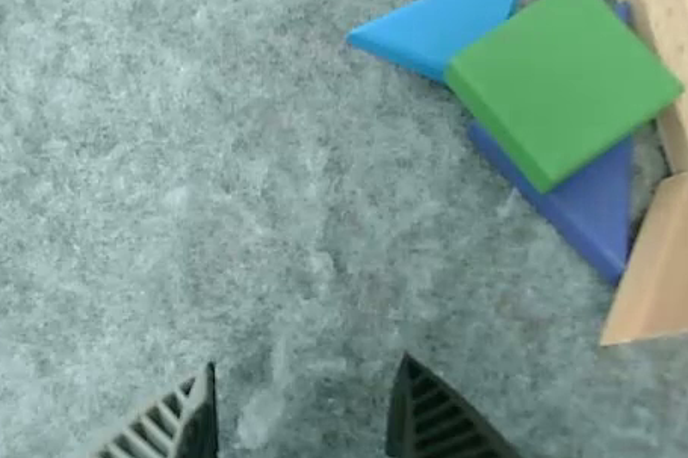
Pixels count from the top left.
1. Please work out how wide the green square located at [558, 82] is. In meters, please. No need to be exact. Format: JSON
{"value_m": 0.04}
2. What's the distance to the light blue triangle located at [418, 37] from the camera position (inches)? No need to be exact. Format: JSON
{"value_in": 6}
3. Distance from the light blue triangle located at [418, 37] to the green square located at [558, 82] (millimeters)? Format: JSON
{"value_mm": 32}
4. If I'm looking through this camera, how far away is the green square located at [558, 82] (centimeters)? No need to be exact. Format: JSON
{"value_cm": 14}
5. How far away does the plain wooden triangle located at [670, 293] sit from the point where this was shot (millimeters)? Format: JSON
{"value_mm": 137}
